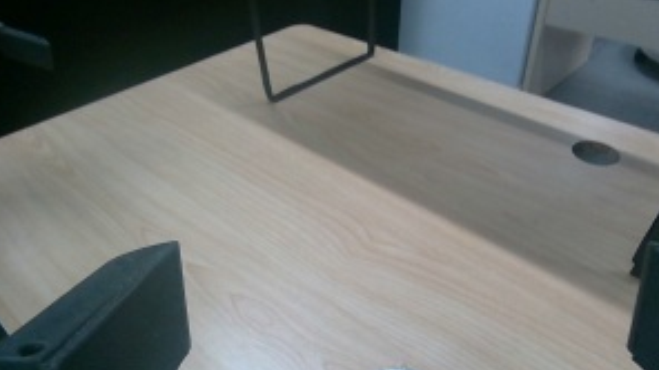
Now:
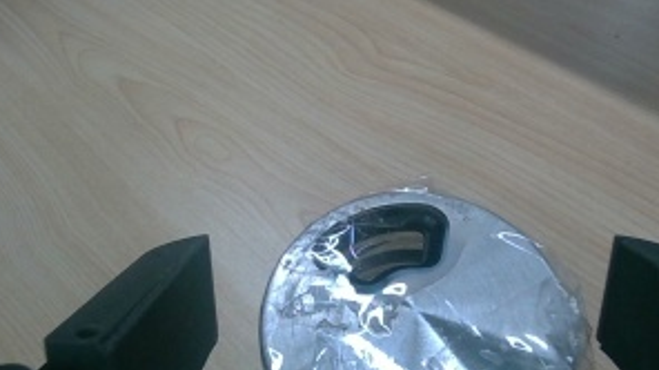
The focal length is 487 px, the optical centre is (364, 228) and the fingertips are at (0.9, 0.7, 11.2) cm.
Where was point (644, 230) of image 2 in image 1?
[556, 366]
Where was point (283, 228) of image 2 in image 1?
out of view
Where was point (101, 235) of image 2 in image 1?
out of view
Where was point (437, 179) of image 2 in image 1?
[415, 334]
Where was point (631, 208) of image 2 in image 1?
[547, 350]
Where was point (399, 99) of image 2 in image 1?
[386, 274]
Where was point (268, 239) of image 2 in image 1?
out of view
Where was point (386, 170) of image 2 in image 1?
[380, 329]
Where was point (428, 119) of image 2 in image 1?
[407, 289]
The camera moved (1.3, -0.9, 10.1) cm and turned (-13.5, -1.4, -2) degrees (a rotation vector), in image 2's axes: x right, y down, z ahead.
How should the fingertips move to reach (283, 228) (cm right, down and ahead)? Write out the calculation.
Same point in image 1: out of view, so can't triangulate
Depth ≈ 27.7 cm
Right of the camera = (x - centre x) × depth / focal length = (283 - 364) × 27.7 / 487 = -4.6 cm
Down from the camera = (y - centre y) × depth / focal length = (228 - 228) × 27.7 / 487 = 0.0 cm
From the fingertips = (right, down, depth) - fingertips = (-4.6, 0.0, 27.7) - (0.9, 0.7, 11.2) = (-5.5, -0.7, 16.5) cm
Would closing now pinch that exact spot? no
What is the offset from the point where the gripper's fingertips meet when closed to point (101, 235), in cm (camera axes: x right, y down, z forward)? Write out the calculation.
Same point in image 1: out of view, so can't triangulate
Depth ≈ 27.7 cm
Right of the camera = (x - centre x) × depth / focal length = (101 - 364) × 27.7 / 487 = -15.0 cm
Down from the camera = (y - centre y) × depth / focal length = (235 - 228) × 27.7 / 487 = 0.4 cm
From the fingertips = (right, down, depth) - fingertips = (-15.0, 0.4, 27.7) - (0.9, 0.7, 11.2) = (-15.9, -0.3, 16.5) cm
Would closing now pinch that exact spot? no
